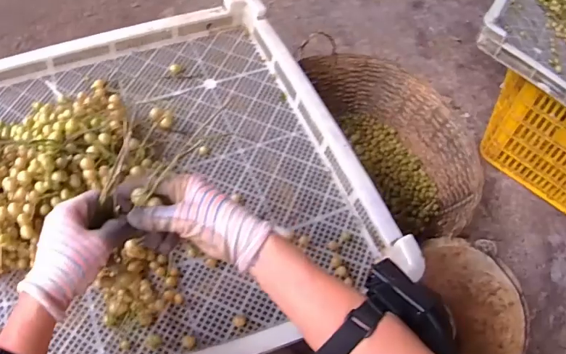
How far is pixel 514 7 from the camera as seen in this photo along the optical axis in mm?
980

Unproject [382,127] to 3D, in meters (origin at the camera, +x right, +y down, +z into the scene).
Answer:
(0.247, -0.113, 1.078)

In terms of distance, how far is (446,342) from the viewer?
0.40 metres

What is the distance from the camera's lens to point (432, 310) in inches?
15.32

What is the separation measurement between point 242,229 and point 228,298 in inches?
6.71

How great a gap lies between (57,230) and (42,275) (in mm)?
45

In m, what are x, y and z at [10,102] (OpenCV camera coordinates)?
(-0.454, -0.113, 0.640)

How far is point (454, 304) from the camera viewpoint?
0.85 metres

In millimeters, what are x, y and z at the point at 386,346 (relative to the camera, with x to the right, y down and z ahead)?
(91, 142, 349)

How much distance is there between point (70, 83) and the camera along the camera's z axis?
673mm

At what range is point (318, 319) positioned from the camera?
38.1 cm

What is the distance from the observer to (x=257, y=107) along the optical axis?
713 millimetres

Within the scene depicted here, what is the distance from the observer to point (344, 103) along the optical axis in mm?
1084

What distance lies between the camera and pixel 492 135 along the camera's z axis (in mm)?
1073
